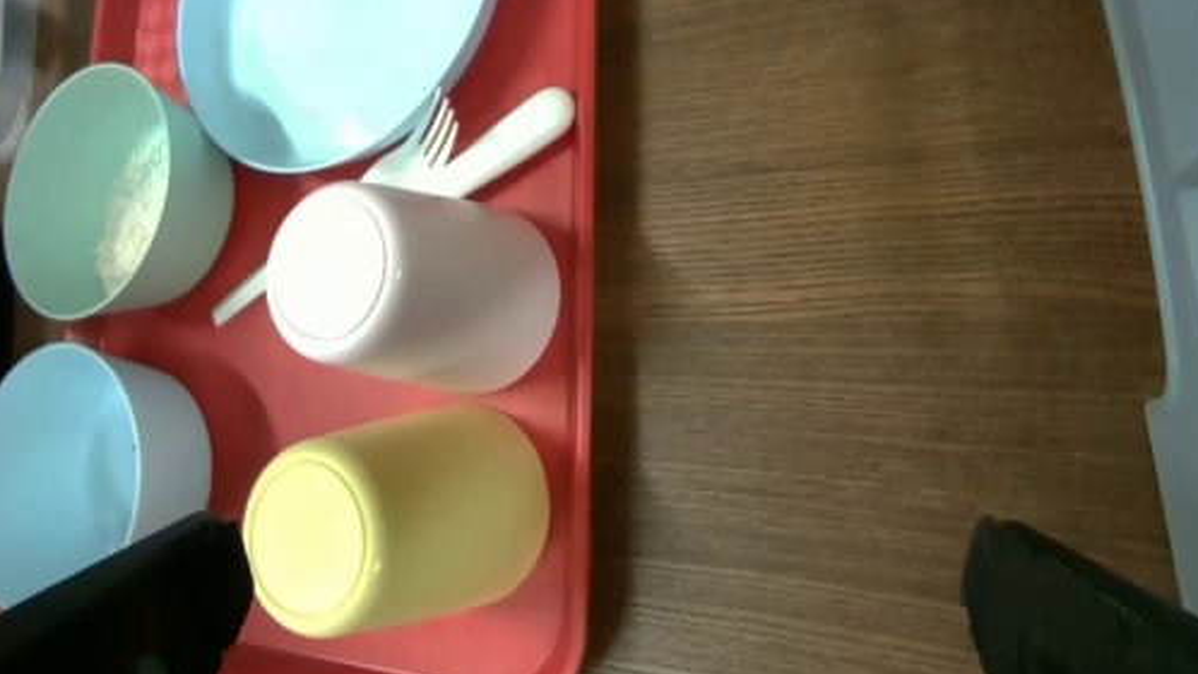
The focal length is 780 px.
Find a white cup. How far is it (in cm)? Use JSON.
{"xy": [412, 278], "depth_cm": 23.1}
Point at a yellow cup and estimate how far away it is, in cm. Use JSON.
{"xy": [398, 518], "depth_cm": 22.4}
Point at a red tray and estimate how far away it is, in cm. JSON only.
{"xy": [499, 653], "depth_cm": 28.7}
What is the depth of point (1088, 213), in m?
0.233
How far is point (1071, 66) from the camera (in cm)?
24.0
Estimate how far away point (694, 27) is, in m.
0.295
